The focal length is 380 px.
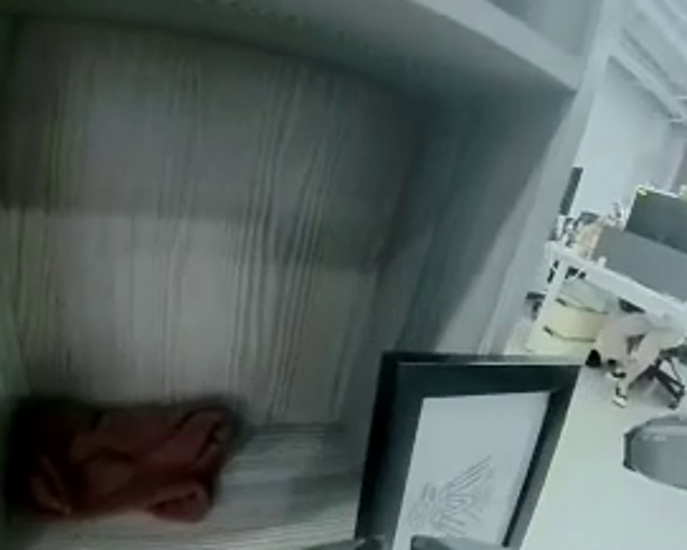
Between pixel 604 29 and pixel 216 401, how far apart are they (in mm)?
324

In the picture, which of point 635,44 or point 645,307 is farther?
point 635,44

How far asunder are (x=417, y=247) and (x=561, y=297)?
2506 mm

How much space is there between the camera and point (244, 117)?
0.225m

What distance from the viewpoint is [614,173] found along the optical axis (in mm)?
3371

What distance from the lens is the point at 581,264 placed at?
203.4cm

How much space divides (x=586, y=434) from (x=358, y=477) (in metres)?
1.748

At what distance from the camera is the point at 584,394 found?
1878 millimetres

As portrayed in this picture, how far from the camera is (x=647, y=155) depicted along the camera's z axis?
11.349 feet

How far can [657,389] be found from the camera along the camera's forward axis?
2135mm

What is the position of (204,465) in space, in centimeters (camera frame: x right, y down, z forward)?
(-9.3, 11.9, 22.4)

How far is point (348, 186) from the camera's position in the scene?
0.258 metres

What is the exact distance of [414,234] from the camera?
0.247m

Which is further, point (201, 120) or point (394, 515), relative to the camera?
point (201, 120)

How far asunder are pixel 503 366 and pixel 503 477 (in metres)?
0.069

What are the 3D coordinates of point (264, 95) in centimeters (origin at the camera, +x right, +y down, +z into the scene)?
(-4.8, -10.7, 22.3)

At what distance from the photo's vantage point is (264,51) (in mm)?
214

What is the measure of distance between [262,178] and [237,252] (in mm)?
50

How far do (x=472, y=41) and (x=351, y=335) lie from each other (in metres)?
0.223

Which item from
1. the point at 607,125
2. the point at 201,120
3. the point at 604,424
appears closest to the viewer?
the point at 201,120

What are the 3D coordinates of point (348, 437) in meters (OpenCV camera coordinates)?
(0.002, 0.137, 0.305)

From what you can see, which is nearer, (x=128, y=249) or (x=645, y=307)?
(x=128, y=249)

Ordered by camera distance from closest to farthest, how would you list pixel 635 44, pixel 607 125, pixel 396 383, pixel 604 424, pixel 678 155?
1. pixel 396 383
2. pixel 604 424
3. pixel 635 44
4. pixel 607 125
5. pixel 678 155
